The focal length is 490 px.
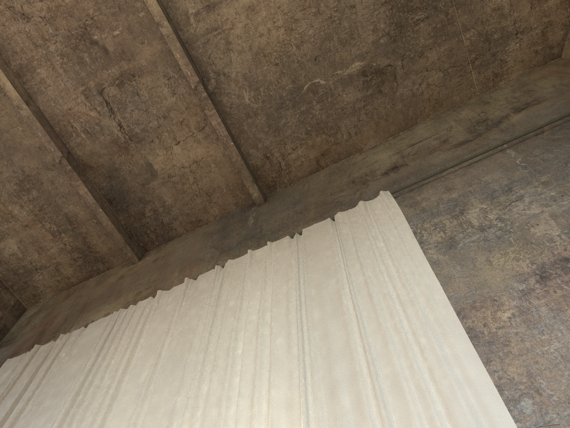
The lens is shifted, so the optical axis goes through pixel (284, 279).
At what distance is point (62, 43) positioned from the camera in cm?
914

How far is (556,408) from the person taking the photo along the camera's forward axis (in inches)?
141

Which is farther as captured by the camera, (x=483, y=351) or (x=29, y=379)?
(x=29, y=379)

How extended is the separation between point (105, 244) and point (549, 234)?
9.19m

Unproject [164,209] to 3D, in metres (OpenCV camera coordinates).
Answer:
(-2.66, -1.55, 10.80)

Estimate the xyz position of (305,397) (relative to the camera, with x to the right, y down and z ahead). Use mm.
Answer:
(196, 1099, 4605)

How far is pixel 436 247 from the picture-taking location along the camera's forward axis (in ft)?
19.7

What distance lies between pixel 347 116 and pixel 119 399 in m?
6.85

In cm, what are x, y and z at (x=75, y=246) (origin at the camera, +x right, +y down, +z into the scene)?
(-481, -79, 1125)

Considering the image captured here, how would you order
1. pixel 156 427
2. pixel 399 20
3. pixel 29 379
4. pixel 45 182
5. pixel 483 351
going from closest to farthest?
pixel 483 351, pixel 156 427, pixel 29 379, pixel 399 20, pixel 45 182

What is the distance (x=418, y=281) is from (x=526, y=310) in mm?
1160

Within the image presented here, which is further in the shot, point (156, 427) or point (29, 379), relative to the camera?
point (29, 379)

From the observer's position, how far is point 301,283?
6516 millimetres

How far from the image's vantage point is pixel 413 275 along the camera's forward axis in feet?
17.9

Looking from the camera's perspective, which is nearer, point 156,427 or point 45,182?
point 156,427

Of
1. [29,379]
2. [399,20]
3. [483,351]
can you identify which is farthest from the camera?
[399,20]

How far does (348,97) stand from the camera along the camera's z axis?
9.63 m

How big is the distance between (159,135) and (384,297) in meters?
6.70

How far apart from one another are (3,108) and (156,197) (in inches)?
132

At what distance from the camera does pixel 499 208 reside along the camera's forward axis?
607 centimetres

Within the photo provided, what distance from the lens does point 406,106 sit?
9.72 metres

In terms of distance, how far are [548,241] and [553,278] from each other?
0.66 m

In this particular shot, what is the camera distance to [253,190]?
10.2 metres
